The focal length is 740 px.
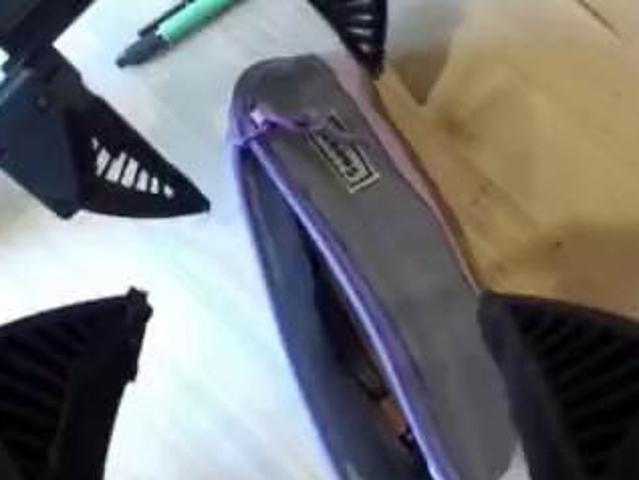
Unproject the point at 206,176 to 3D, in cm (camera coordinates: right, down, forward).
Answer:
(-6.4, -3.6, 42.0)

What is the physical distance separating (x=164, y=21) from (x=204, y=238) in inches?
4.95

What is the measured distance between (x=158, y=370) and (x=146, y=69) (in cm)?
17.6

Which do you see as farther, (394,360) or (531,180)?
(531,180)

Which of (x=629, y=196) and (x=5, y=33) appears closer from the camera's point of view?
(x=5, y=33)

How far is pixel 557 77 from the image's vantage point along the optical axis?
36.5 centimetres

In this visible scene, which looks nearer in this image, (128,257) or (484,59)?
(484,59)

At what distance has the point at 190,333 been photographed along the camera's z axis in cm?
42.3

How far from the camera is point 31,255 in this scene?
455 mm

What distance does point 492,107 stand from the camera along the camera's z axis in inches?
14.71

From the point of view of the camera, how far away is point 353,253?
11.94 inches

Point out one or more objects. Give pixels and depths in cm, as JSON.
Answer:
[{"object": "pen", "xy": [198, 15], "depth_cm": 41.3}, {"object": "bag", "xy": [359, 287], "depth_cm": 30.0}]

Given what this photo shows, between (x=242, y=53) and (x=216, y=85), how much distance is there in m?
0.023

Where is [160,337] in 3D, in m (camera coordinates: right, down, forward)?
(-0.093, 0.057, 0.428)

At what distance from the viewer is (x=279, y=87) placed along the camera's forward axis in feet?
1.067

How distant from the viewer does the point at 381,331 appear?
29.9cm

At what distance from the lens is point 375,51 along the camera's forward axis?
30.7 cm

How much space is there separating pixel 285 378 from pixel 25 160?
182mm
